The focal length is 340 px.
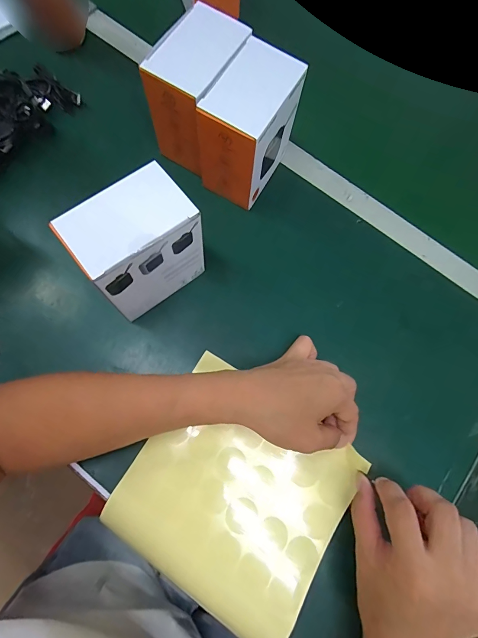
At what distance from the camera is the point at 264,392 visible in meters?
0.265

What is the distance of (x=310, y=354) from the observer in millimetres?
341

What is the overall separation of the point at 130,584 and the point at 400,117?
1005 millimetres

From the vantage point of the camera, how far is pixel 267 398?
0.857 ft

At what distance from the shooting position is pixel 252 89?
0.303 meters

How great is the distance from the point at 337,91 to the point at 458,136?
0.285 meters

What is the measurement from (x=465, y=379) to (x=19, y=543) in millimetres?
1133

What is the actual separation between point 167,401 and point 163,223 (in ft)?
0.447

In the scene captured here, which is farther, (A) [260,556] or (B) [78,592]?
(B) [78,592]

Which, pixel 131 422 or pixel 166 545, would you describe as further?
pixel 166 545

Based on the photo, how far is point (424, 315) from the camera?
0.365 metres

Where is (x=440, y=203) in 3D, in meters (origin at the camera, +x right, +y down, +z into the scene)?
(0.473, -0.272, 0.799)

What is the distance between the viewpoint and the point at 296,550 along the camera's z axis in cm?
30.6

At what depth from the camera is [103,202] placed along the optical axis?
0.883 feet

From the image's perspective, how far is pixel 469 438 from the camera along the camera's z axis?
345 millimetres

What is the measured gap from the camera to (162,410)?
254mm

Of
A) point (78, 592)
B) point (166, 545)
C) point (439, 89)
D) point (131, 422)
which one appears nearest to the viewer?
point (131, 422)

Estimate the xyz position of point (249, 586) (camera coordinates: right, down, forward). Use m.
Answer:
(0.009, 0.234, 0.299)

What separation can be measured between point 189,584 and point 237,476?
0.096 metres

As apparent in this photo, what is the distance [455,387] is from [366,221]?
20.6cm

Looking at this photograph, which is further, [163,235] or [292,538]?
[292,538]

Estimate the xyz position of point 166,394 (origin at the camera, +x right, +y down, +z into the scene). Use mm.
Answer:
(-55, 58, 262)

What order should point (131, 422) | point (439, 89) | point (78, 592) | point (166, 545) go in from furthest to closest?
1. point (439, 89)
2. point (78, 592)
3. point (166, 545)
4. point (131, 422)
